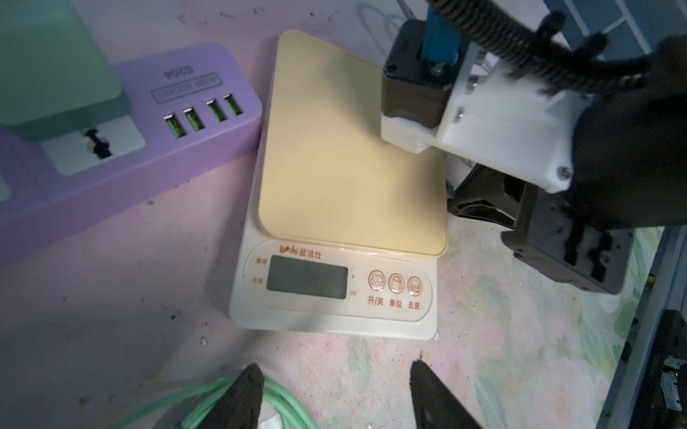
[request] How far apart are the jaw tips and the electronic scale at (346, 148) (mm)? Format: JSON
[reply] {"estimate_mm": 117}
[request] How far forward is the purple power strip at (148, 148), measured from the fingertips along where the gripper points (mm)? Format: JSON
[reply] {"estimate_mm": 56}
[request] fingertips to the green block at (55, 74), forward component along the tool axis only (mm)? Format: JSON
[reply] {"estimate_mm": 38}
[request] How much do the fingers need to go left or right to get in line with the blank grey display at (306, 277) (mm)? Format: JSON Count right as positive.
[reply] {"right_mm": -17}
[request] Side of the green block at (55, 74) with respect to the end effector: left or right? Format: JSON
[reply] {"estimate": "left"}
